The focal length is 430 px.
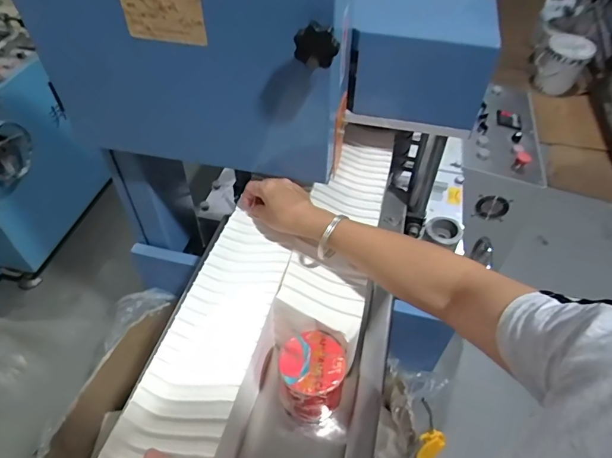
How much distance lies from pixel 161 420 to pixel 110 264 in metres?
1.570

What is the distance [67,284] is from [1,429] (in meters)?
0.600

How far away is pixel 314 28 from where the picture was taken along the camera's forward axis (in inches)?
17.38

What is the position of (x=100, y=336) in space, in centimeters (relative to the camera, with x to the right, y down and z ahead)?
(-80.6, 42.0, 168.9)

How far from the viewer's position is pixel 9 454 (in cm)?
131.8

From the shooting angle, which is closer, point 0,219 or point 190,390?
point 190,390

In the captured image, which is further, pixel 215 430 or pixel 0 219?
pixel 0 219

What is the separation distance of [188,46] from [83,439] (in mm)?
721

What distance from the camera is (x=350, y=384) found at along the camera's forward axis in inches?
24.06

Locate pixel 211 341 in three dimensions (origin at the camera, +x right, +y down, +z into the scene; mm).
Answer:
(-164, 195, 747)

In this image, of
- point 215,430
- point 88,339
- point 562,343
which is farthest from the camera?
point 88,339

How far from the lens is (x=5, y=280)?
65.85 inches

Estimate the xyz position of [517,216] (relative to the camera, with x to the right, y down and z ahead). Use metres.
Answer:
(0.920, -0.053, 1.878)

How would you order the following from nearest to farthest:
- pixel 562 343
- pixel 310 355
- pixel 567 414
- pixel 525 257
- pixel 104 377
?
1. pixel 567 414
2. pixel 562 343
3. pixel 310 355
4. pixel 104 377
5. pixel 525 257

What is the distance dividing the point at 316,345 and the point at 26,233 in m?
1.416

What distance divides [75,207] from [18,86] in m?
0.504

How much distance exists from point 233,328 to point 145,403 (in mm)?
288

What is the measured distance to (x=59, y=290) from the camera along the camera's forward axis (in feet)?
5.868

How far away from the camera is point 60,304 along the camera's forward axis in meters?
1.795

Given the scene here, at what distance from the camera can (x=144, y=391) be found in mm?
478

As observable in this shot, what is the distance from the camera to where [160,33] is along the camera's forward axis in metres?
0.512

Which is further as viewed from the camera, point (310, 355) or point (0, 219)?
point (0, 219)

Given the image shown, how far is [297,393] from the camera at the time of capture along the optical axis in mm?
508
